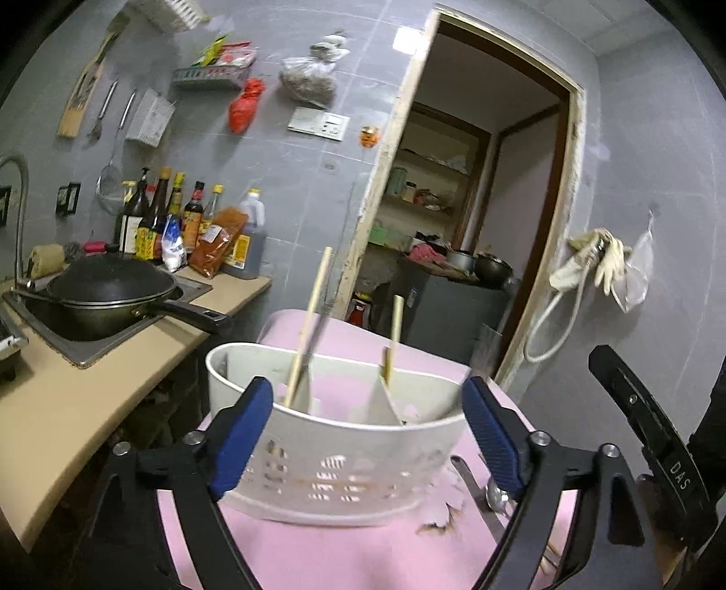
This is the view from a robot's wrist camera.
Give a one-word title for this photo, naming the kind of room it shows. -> Kitchen
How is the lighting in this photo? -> The room is fairly evenly lit, though the space through the doorway is darker.
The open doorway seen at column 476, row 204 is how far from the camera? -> 191.6 cm
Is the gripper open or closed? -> The gripper is open, with its two jaws spread well apart.
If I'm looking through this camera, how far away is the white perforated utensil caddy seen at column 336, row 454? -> 14.4 cm
